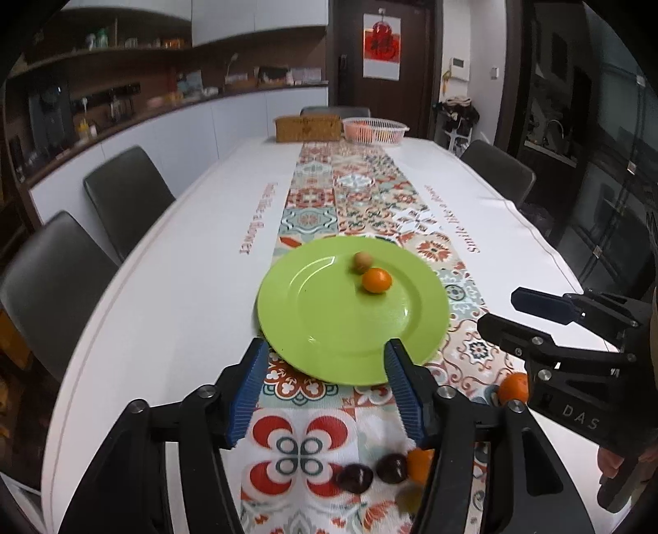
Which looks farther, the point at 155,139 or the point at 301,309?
the point at 155,139

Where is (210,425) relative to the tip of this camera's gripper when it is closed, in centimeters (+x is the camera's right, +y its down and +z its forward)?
(-3.6, 1.2, -6.6)

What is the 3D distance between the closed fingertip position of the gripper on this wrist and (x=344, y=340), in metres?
0.129

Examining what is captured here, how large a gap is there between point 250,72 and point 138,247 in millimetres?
1940

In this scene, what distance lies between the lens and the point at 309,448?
18.0cm

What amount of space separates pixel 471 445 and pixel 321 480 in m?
0.166

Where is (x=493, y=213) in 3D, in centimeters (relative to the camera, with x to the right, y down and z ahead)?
(39.2, -15.4, 48.4)

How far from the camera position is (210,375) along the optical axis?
8.96 inches

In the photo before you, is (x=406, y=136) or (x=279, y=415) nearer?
(x=279, y=415)

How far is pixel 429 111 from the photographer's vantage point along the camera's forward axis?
178.7cm

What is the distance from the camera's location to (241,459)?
0.168 meters

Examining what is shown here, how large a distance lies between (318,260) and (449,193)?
0.422m

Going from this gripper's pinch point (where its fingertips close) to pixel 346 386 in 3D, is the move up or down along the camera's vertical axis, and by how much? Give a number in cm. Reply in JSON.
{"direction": "down", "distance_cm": 6.6}

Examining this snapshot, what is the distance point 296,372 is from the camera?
0.234 m

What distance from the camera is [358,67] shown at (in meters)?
1.621

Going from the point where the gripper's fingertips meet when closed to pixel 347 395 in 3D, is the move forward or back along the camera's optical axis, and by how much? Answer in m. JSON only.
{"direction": "forward", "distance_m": 0.086}

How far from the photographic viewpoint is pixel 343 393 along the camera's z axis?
0.715 ft

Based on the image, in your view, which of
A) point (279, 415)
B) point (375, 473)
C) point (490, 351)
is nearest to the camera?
point (375, 473)

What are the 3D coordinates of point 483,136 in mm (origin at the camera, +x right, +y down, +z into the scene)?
(1264, -1150, 1503)

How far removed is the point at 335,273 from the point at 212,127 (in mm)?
1829

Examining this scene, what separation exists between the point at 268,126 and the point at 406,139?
1.151 metres

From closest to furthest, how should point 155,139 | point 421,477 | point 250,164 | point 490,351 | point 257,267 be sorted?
point 421,477 < point 490,351 < point 257,267 < point 250,164 < point 155,139

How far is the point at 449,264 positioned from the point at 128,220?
1015mm

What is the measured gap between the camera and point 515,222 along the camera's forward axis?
18.21 inches

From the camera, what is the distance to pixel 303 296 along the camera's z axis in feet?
0.973

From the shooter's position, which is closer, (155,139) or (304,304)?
(304,304)

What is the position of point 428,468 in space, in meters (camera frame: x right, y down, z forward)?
(0.078, 0.144, 0.140)
